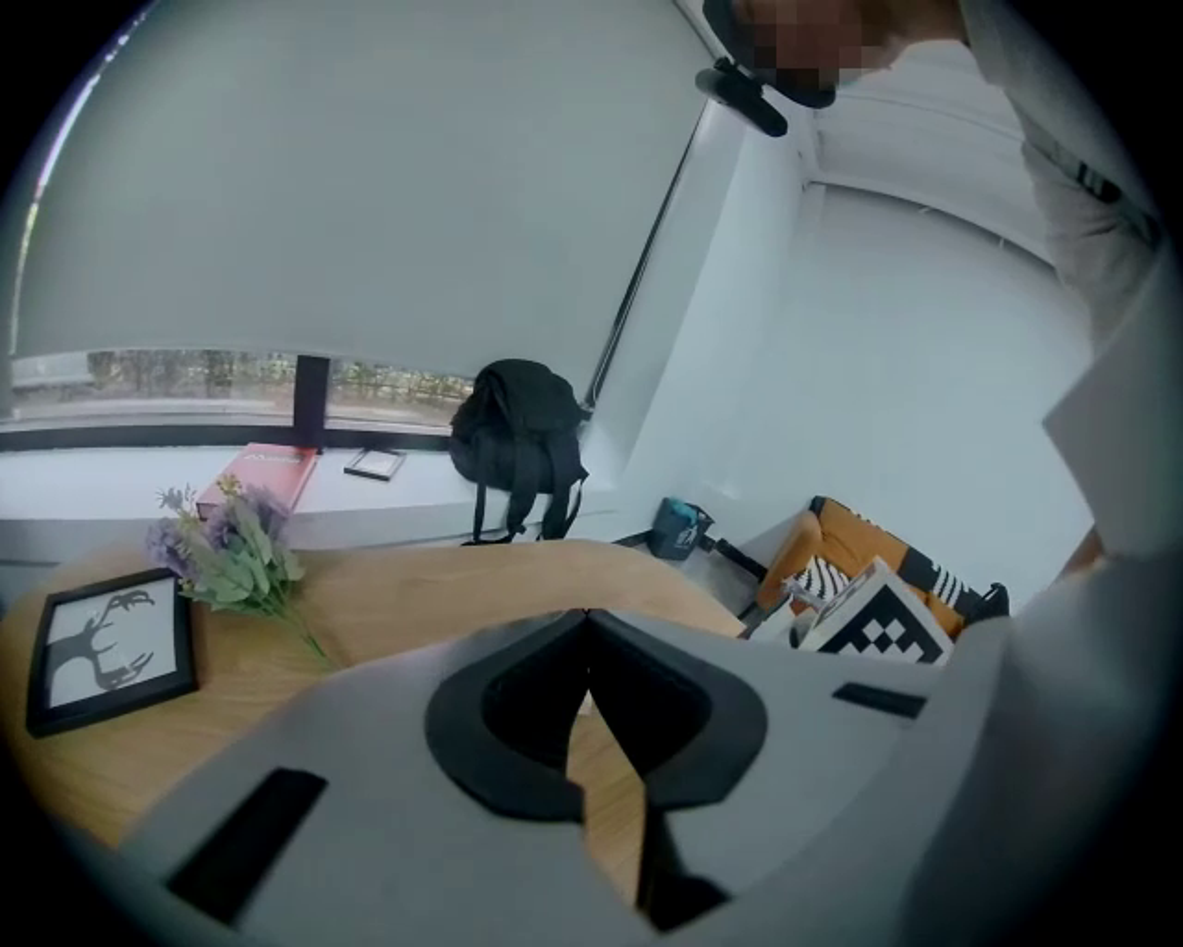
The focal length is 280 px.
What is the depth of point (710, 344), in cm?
100.5
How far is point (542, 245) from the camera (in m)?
0.625
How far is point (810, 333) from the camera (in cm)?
125.6
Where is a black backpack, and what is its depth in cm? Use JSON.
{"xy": [514, 435], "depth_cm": 68.3}
